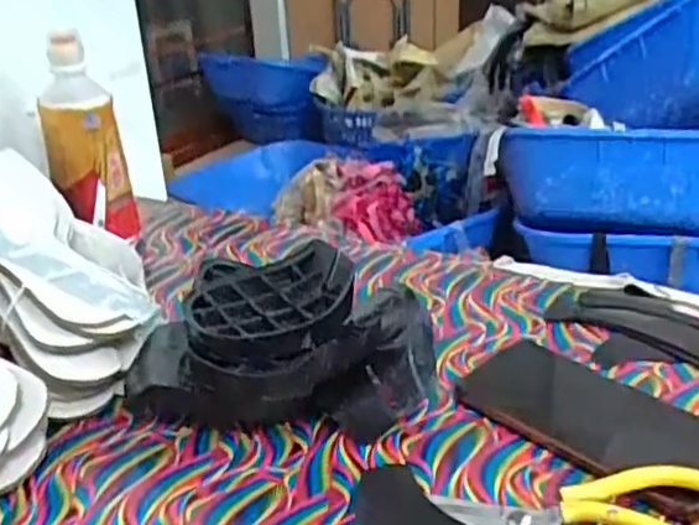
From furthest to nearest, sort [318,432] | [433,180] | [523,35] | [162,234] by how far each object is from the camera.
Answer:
[523,35] → [433,180] → [162,234] → [318,432]

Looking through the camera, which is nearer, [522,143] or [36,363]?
[36,363]

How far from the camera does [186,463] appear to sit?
48.7 centimetres

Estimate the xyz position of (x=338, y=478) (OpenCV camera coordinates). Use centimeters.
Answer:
(-0.6, 12.4, 46.5)

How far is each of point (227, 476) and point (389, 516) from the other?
10.3 cm

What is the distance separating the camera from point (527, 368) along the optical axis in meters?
0.517

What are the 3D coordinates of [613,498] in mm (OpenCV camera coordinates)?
(138, 123, 420)

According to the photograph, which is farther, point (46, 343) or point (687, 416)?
point (46, 343)

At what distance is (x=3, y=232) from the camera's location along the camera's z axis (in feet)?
2.142

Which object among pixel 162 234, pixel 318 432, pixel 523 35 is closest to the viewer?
pixel 318 432

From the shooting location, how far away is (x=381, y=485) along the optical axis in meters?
0.439

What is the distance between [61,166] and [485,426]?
47.4cm

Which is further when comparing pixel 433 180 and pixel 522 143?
pixel 433 180

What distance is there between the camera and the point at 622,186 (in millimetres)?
1704

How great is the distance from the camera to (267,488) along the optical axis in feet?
1.518

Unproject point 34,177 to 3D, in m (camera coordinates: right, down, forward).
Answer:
(-0.279, -0.075, 0.723)

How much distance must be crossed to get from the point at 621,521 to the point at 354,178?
5.772 feet

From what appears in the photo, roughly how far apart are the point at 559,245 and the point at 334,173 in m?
0.674

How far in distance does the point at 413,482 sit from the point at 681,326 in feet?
0.856

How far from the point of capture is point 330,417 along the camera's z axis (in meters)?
0.499

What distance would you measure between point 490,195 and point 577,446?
1632 mm

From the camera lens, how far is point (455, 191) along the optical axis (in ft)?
7.191

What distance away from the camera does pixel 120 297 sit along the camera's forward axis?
56.4cm
